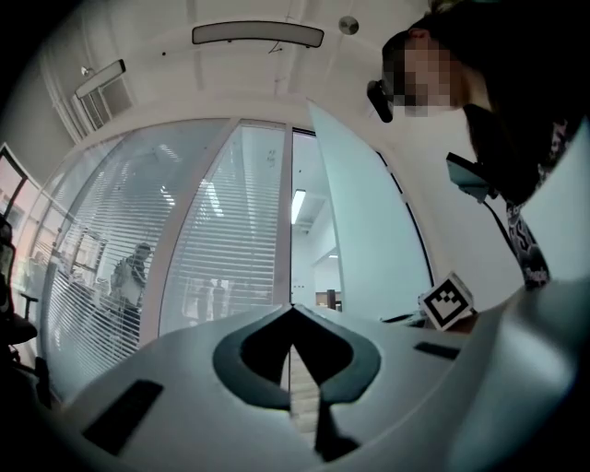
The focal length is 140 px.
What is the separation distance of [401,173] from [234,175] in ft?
4.499

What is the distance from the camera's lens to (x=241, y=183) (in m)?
0.628

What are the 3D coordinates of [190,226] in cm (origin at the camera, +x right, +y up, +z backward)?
(-42.2, 3.8, -48.9)

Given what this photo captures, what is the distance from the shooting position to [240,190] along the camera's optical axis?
610mm

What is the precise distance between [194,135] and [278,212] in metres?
0.894

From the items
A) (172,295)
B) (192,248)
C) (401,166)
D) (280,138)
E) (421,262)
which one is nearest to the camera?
(172,295)

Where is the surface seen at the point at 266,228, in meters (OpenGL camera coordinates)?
(-0.111, 0.030, -0.556)

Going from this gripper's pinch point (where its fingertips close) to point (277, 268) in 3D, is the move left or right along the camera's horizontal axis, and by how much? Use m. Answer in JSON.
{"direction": "left", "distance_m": 0.067}

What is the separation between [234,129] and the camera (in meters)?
0.828

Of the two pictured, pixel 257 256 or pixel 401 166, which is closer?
pixel 257 256

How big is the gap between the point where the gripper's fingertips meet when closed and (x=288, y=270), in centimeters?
38.7

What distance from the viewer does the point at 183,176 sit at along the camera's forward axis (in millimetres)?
576

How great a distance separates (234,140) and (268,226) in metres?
0.689

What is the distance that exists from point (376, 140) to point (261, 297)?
6.083ft

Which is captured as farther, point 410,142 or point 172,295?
point 410,142

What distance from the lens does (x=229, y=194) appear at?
1.936ft

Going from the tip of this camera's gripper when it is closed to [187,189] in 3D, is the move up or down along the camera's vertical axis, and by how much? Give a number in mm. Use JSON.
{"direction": "up", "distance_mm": 274}

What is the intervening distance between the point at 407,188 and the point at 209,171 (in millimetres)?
1432

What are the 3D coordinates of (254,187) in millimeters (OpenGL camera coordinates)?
(-188, 230, -632)

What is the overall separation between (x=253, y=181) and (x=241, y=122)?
0.724m

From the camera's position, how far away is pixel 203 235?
48.8cm

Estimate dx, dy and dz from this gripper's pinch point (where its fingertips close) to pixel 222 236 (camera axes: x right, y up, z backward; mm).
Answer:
(-286, 50, -394)

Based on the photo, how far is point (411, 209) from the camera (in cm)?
84.6

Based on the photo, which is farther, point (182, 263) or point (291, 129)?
point (291, 129)

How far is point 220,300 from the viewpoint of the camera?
1.348ft

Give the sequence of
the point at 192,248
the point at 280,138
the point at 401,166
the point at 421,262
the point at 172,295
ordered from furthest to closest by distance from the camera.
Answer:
the point at 401,166
the point at 280,138
the point at 421,262
the point at 192,248
the point at 172,295

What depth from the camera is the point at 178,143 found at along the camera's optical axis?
682 millimetres
